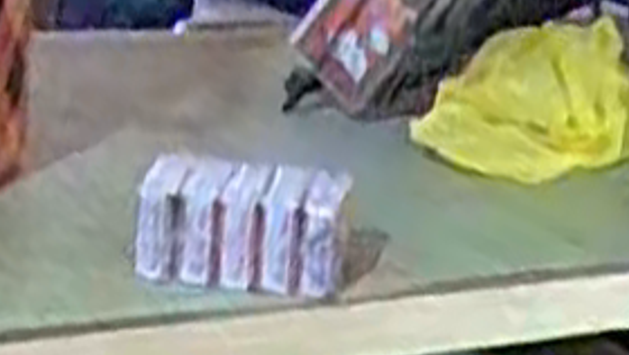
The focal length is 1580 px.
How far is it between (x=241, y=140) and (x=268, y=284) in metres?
0.311

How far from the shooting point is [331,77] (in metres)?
1.052

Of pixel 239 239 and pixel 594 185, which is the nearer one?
pixel 239 239

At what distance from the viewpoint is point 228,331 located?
0.753 meters

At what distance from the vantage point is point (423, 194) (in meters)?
1.037

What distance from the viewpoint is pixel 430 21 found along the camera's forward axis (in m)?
0.998

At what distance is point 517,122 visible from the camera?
97.7 centimetres

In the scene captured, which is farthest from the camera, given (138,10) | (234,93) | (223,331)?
(138,10)

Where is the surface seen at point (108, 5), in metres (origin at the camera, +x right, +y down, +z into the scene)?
(-0.369, -0.310, 2.875)

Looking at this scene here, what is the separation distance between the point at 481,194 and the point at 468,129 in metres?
0.051

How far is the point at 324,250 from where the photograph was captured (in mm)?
771

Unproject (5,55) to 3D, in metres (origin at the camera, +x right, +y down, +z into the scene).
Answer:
(-0.167, -0.067, 0.873)

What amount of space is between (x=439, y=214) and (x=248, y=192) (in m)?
0.293

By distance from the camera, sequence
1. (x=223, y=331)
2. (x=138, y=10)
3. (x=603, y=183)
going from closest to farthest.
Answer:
1. (x=223, y=331)
2. (x=603, y=183)
3. (x=138, y=10)

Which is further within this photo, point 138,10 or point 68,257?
point 138,10

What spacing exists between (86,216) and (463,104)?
0.256m

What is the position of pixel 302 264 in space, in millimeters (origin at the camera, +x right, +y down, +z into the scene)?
(-6, 42, 773)

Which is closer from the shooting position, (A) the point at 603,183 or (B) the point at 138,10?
(A) the point at 603,183

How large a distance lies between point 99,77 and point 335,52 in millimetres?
154

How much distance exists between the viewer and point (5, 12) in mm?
865

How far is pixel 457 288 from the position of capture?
2.657 feet

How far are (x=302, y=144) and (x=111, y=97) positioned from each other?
0.482 ft

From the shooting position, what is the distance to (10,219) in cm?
82.5
